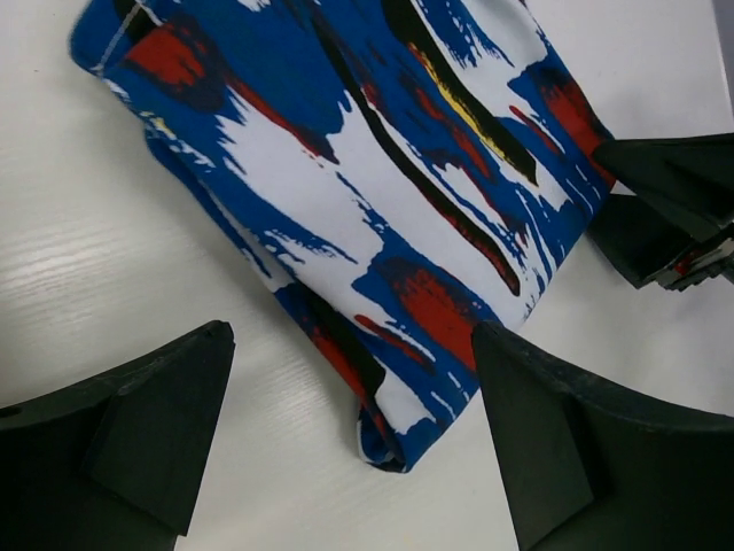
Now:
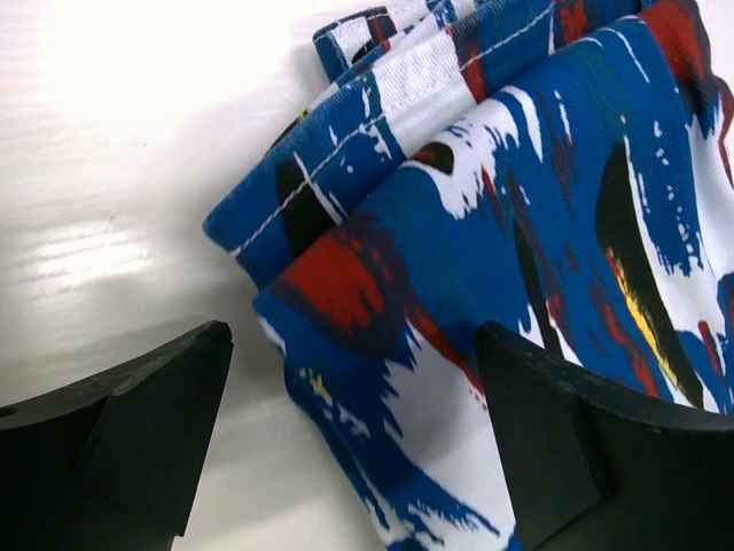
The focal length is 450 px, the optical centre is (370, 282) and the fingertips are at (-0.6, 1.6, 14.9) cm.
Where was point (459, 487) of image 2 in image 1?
[309, 223]
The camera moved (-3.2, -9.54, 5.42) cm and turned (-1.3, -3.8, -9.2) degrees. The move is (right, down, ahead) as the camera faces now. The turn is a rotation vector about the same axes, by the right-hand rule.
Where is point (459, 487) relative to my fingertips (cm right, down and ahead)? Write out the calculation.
Same point in image 1: (309, 223)
Lens distortion: small
Without the rotation = (309, 223) rotated by (1.3, 3.8, 9.2) degrees = (350, 206)
Parallax in y = 206 - 487 = -281 px
Pixels from centre = 206 - 282 = -76 px
Depth = (focal length · move down - pixels from centre · move ahead) / parallax = (450 · (-9.54) - (-76) · 5.42) / (-281) = (-4293 - (-411.92)) / (-281) = -3881.08 / (-281) = 13.8 cm
Right of the camera = (x - centre x) · depth / focal length = (459 - 370) · 13.8 / 450 = 2.7 cm
Down from the camera = (y - centre y) · depth / focal length = (487 - 282) · 13.8 / 450 = 6.3 cm
From the fingertips = (right, down, depth) - fingertips = (2.7, 6.3, 13.8) - (-0.6, 1.6, 14.9) = (3.3, 4.7, -1.1) cm
Is that point where the fingertips would close? no
